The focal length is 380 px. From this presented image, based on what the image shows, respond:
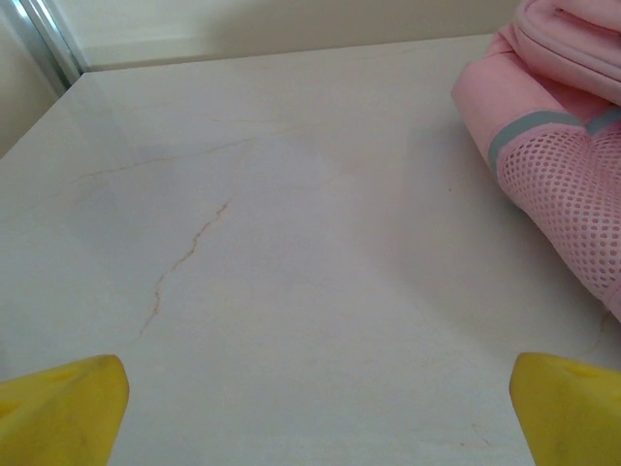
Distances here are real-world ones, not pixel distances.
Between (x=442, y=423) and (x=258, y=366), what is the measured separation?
0.078 meters

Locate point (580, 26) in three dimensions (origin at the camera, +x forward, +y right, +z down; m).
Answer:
(0.184, 0.131, -0.100)

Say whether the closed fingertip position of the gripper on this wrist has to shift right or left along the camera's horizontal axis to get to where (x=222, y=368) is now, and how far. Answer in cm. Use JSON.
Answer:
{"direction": "left", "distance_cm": 4.1}

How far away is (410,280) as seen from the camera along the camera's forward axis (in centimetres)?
18.8

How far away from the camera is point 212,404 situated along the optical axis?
6.21 inches

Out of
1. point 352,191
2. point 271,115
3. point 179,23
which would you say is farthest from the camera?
point 179,23

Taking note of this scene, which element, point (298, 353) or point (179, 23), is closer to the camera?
point (298, 353)

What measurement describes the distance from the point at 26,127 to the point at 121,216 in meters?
0.223

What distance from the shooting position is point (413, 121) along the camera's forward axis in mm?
282

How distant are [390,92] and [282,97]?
91 mm

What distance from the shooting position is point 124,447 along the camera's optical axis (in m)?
0.150

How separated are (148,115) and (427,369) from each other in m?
0.306

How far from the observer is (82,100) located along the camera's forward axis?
36.7 centimetres

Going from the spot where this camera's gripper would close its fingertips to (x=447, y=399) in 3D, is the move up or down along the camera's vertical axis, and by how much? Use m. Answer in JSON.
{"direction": "down", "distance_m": 0.031}

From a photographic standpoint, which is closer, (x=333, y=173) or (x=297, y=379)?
(x=297, y=379)

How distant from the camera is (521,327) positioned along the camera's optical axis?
165mm

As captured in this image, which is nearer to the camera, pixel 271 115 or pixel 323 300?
pixel 323 300

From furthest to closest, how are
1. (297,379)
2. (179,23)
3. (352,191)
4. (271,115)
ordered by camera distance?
(179,23) > (271,115) > (352,191) > (297,379)

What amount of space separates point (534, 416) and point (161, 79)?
406 mm

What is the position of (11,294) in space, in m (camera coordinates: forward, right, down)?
(0.210, -0.167, 0.035)

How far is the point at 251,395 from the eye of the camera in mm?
158

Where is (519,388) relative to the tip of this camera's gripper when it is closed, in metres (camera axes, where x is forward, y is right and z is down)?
(-0.003, 0.049, 0.003)

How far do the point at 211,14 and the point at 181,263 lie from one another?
0.309 metres

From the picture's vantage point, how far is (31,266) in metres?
0.224

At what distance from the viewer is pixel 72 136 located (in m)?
0.324

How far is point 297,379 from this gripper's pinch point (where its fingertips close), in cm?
7.3

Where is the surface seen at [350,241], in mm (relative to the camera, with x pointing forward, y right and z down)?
(210, 22, 5)
